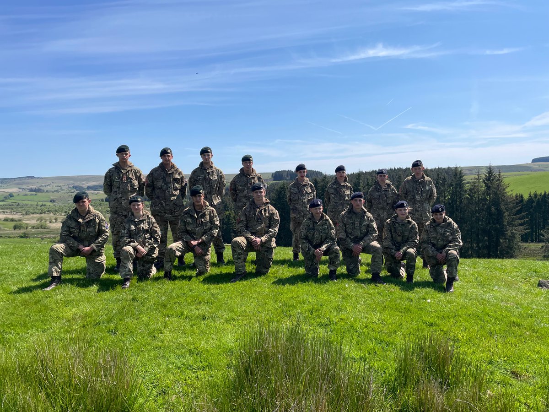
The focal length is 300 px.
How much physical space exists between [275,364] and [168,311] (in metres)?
3.86

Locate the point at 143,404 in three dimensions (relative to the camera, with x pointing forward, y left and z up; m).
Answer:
(3.63, 1.56, -2.37)

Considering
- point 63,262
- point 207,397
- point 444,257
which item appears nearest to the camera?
point 207,397

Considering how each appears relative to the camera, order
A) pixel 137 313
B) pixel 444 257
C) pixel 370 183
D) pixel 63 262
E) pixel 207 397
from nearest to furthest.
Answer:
1. pixel 207 397
2. pixel 137 313
3. pixel 444 257
4. pixel 63 262
5. pixel 370 183

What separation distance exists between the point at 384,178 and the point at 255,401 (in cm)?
977

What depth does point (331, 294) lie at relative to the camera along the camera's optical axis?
7.57 meters

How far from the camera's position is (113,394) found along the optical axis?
335 cm

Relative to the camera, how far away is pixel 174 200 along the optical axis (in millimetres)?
10008

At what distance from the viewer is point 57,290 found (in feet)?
24.8

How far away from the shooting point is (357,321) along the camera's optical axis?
6.16m

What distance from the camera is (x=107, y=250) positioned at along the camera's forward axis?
45.2 feet

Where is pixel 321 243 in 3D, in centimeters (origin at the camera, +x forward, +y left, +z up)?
(933, -145, -116)

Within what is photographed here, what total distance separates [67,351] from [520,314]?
858 cm

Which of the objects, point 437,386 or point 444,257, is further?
point 444,257

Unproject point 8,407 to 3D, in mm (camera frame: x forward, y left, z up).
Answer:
(3072, 2686, -2038)

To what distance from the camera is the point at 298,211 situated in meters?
11.6

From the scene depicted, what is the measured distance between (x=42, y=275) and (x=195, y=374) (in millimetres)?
7353

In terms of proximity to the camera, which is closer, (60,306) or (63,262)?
(60,306)

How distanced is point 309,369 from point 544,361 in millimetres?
3812

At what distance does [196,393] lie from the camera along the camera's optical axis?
3.45 m

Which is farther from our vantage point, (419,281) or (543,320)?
(419,281)

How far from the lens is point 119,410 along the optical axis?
11.1ft

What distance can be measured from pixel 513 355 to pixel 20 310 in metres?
9.51
